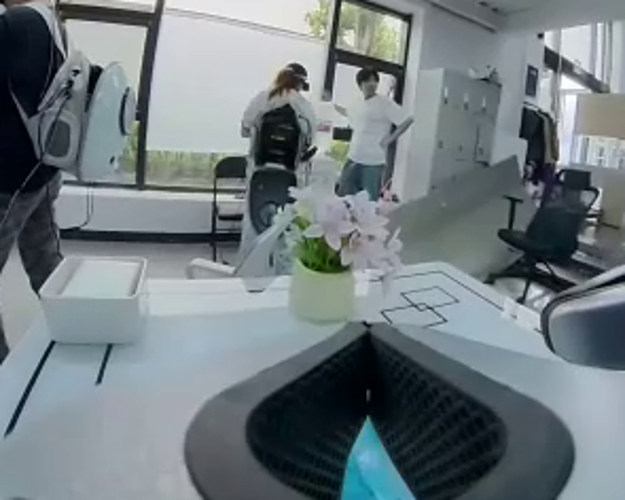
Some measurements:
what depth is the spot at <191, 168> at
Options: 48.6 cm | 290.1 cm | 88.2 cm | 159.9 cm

290.1 cm

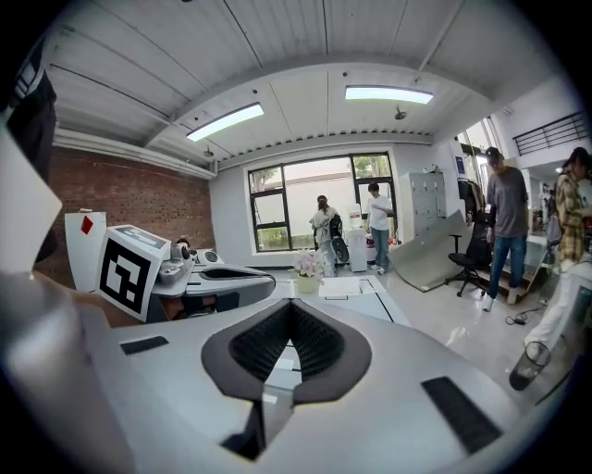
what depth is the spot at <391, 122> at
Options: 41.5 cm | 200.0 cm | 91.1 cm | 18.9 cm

200.0 cm

